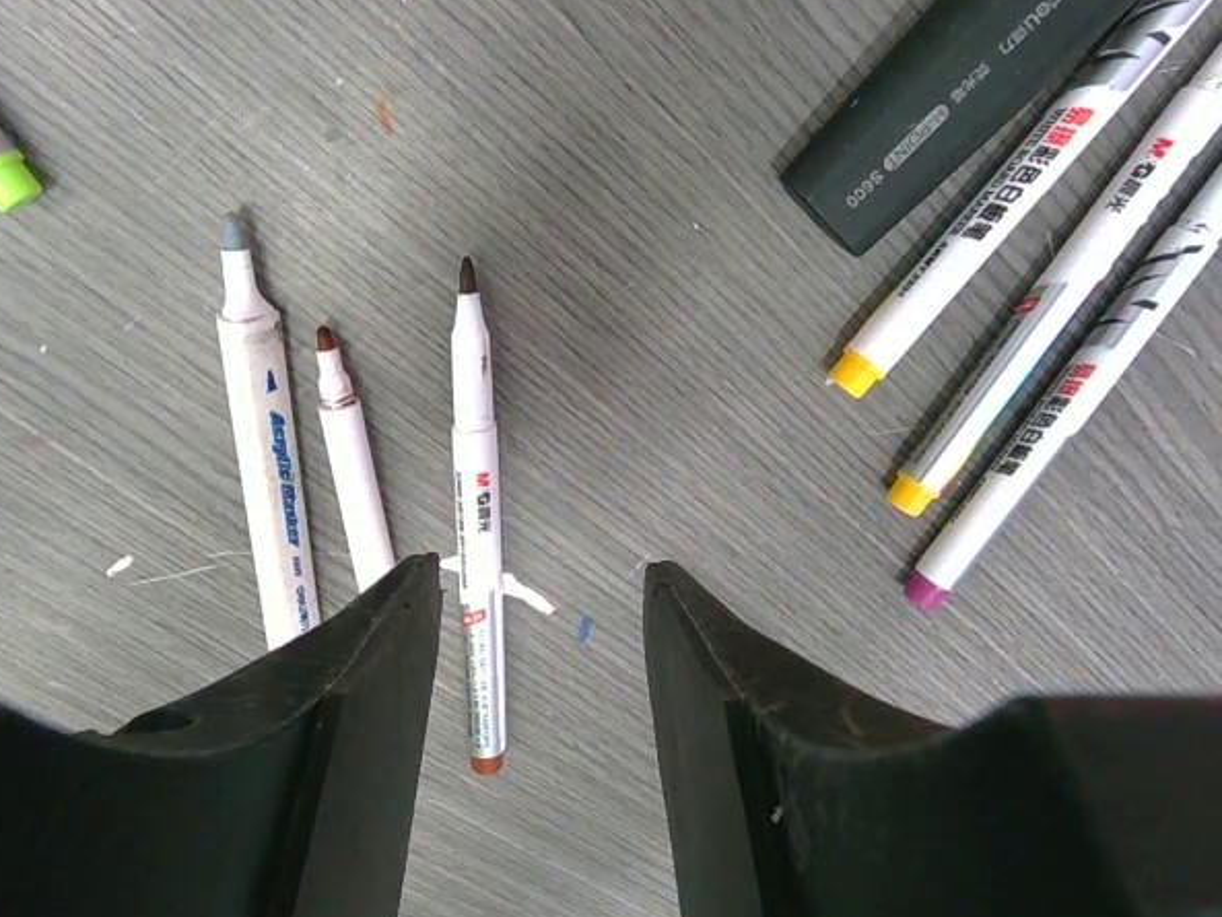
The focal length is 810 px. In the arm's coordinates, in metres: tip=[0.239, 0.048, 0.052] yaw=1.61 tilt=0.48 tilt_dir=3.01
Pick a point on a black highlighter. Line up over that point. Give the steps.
Black highlighter: at (996, 38)
Spot straight below the gripper: (526, 481)
Offset right in the picture: about 0.085 m
Offset up in the picture: about 0.090 m
Picture right, in the arm's axes = (cos(yaw), sin(yaw)) = (cos(1.61), sin(1.61)) = (-0.039, 0.999)
Picture up, in the arm's axes = (-sin(yaw), cos(yaw)) = (-0.999, -0.039)
Move = offset right * picture right + offset up * picture up = 0.085 * (-0.039, 0.999) + 0.090 * (-0.999, -0.039) = (-0.093, 0.081) m
New position = tip + move = (0.239, 0.048) + (-0.093, 0.081) = (0.146, 0.129) m
Length of the move = sqrt((-0.093)^2 + 0.081^2) = 0.123 m
Lined up before moving (within 0.02 m)? 0.123 >= 0.02, so no
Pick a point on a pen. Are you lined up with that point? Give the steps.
Pen: at (248, 324)
Spot straight below the gripper: (526, 481)
Offset right in the picture: about -0.055 m
Offset up in the picture: about 0.040 m
Picture right, in the arm's axes = (cos(yaw), sin(yaw)) = (cos(1.61), sin(1.61)) = (-0.039, 0.999)
Picture up, in the arm's axes = (-sin(yaw), cos(yaw)) = (-0.999, -0.039)
Move = offset right * picture right + offset up * picture up = -0.055 * (-0.039, 0.999) + 0.040 * (-0.999, -0.039) = (-0.038, -0.057) m
New position = tip + move = (0.239, 0.048) + (-0.038, -0.057) = (0.201, -0.009) m
Length of the move = sqrt((-0.038)^2 + (-0.057)^2) = 0.069 m
Lined up (within 0.02 m)? 0.069 >= 0.02, so no
